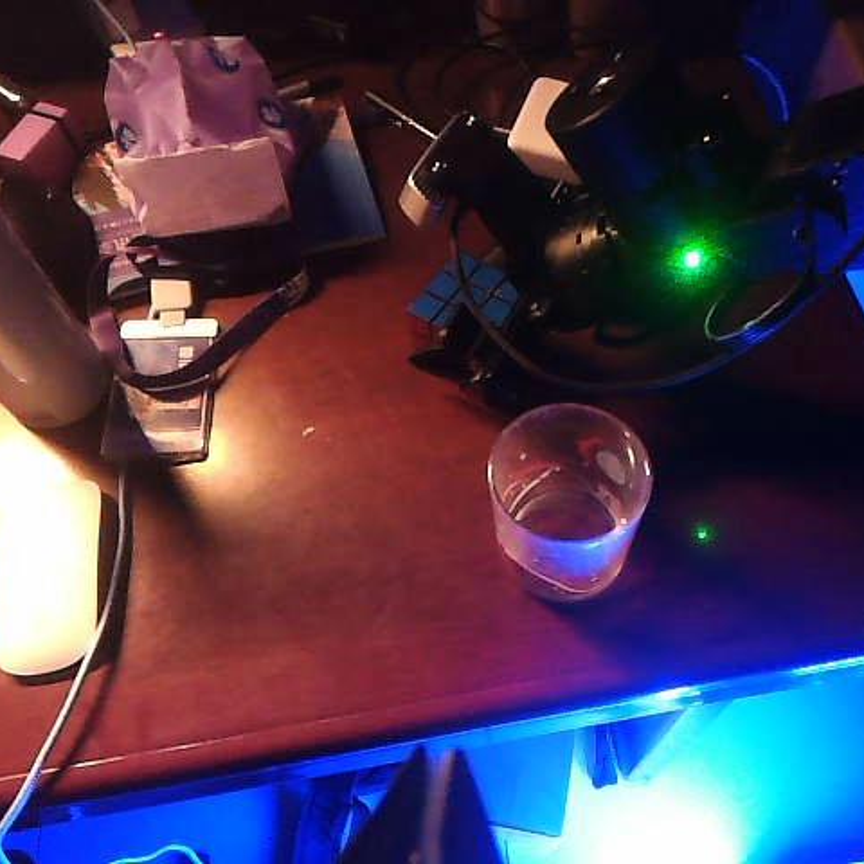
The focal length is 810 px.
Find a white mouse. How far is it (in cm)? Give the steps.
Pixel: (40, 602)
Edges: (39, 674), (43, 487)
Apparent size = √((43 - 39)² + (674 - 487)²) = 187 px
True size ≈ 10.9 cm
Depth = focal length × true size / apparent size = 810 × 10.9 / 187 = 47.2 cm
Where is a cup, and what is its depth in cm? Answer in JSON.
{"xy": [567, 468], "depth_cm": 45.0}
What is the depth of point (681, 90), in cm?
35.3
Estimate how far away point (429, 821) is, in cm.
8.9
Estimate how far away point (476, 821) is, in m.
0.083
